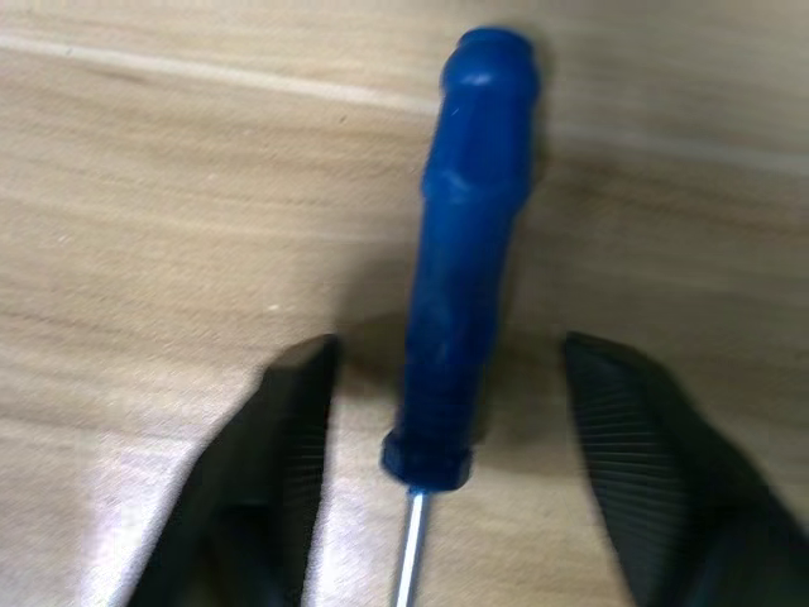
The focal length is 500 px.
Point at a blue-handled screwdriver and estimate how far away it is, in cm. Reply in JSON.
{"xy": [475, 183], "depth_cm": 8.4}
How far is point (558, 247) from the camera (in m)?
0.100
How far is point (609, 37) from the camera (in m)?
0.097
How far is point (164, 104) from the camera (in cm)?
10.2
